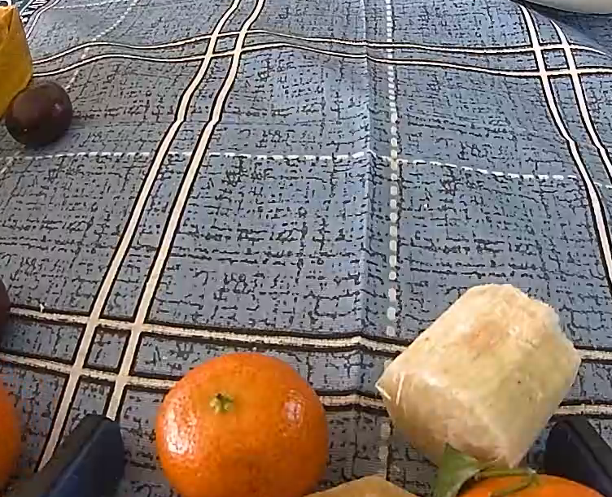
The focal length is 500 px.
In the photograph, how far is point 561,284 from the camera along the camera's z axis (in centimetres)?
13.3

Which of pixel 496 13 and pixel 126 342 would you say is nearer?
pixel 126 342

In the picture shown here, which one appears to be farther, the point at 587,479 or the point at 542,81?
the point at 542,81

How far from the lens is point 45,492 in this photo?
7.5 cm

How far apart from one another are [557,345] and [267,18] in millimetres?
217

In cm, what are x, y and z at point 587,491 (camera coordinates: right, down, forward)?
(4.6, 4.0, 6.6)

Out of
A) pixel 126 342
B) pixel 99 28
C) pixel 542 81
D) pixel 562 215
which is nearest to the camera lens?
pixel 126 342

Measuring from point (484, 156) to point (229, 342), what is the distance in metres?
0.109

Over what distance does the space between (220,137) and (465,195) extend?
0.089 m

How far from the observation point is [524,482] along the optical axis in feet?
0.227

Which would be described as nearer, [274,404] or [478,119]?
[274,404]

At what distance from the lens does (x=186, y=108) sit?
0.634 feet

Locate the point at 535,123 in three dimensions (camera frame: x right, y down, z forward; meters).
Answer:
(0.091, -0.051, 0.181)

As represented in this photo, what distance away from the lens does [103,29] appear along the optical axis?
250 mm

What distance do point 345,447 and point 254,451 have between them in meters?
0.031

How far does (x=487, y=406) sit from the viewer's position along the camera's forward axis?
7.8 cm

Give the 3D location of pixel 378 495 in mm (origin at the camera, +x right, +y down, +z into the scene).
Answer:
(14, 48, 88)

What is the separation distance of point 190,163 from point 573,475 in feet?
0.492

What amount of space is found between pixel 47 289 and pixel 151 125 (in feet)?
0.257

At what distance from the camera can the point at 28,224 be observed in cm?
16.0

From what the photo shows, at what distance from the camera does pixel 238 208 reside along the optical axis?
15.8cm

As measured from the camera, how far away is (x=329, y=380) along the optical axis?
0.120 m

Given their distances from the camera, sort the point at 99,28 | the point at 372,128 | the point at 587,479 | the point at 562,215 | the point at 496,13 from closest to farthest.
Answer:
the point at 587,479 → the point at 562,215 → the point at 372,128 → the point at 496,13 → the point at 99,28
